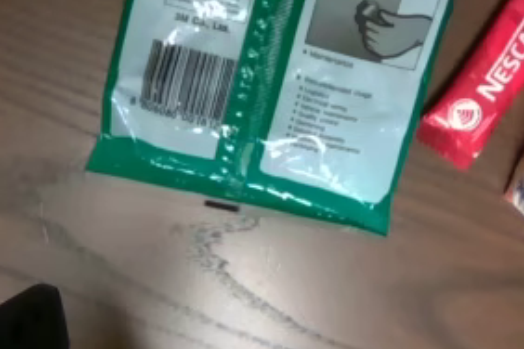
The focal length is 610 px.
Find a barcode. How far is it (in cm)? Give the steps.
Position in the image: (186, 75)
Edges: (144, 74), (227, 95)
Apparent span = √((227 − 144)² + (95 − 74)²) = 86 px
True span ≈ 3.6 cm
Distance from the camera = focal length × true span ÷ apparent span = 610 × 3.6 ÷ 86 = 25.5 cm
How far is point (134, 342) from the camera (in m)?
0.300
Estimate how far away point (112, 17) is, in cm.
26.2
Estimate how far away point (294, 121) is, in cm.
25.9
